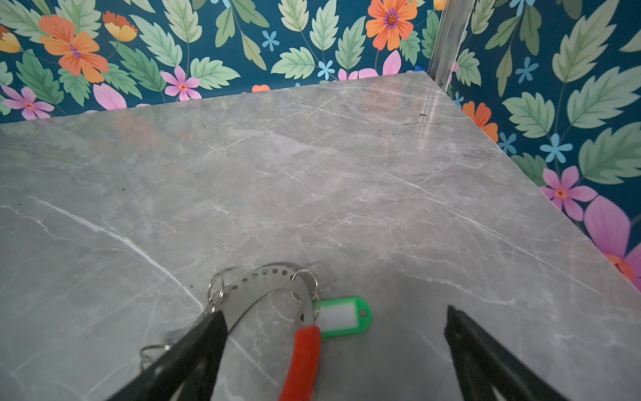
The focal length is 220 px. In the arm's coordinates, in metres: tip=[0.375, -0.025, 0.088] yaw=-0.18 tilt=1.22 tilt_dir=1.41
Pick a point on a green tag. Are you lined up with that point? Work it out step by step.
Green tag: pixel (346, 313)
Spot straight below the gripper: (340, 357)
Error right in the image ~ 0.006 m
Error up in the image ~ 0.024 m
Image right, in the arm's axes = (cos(yaw), sin(yaw)) = (cos(-0.18), sin(-0.18)) = (0.984, -0.179)
Image up, in the arm's axes = (-sin(yaw), cos(yaw)) = (0.179, 0.984)
Move = error right * image right + error up * image up = 0.006 * (0.984, -0.179) + 0.024 * (0.179, 0.984) = (0.010, 0.023) m
New position = tip + move = (0.375, -0.025) + (0.010, 0.023) = (0.385, -0.002) m
Length of the move = sqrt(0.010**2 + 0.023**2) = 0.025 m
Lined up (within 0.02 m)? 0.025 >= 0.02, so no
